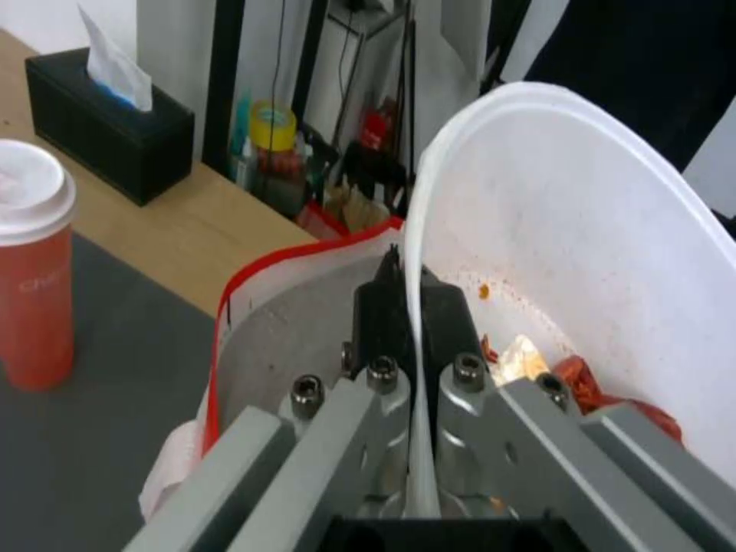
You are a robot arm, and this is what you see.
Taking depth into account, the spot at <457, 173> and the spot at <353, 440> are 5.4 inches apart.
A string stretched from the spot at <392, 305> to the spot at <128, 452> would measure 16.1 inches.
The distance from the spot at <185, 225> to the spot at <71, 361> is 9.6 inches.
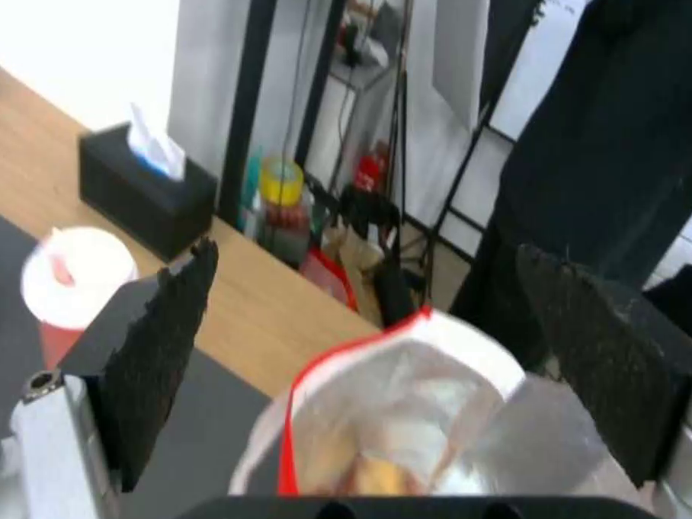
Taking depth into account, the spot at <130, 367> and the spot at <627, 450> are 4.4 inches apart.
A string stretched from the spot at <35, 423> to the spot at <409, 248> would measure 105.9 inches.
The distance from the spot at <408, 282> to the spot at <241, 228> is 56.7 inches.
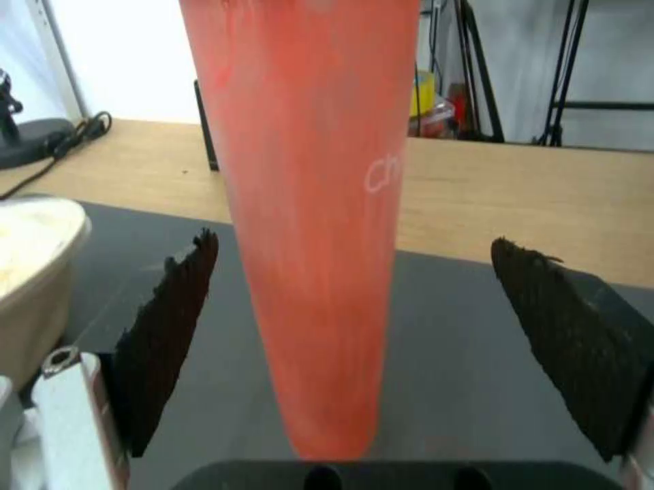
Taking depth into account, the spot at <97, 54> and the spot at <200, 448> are 29.5 inches apart.
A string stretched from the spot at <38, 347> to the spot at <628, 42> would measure 106.2 inches.
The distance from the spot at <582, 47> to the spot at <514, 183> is 87.7 inches.
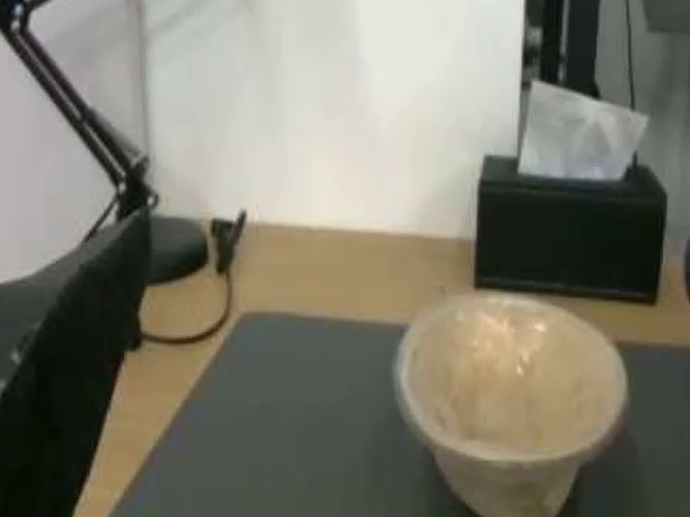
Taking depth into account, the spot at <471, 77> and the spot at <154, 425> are 21.4 inches apart.
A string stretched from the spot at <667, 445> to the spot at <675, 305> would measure 10.1 inches.
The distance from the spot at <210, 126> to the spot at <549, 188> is 19.2 inches.
